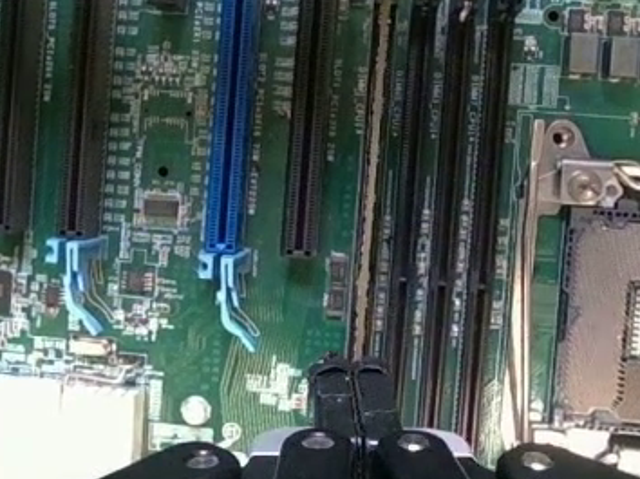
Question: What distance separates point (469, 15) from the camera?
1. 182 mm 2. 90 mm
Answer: 1

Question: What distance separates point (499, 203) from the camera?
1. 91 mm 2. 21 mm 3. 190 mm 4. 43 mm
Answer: 3

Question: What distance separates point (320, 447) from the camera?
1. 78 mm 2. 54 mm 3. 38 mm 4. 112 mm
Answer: 4

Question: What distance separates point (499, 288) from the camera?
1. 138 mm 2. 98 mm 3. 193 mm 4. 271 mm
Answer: 3

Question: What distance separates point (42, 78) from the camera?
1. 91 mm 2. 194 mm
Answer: 2

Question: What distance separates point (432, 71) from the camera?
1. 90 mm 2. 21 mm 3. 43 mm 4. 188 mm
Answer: 4

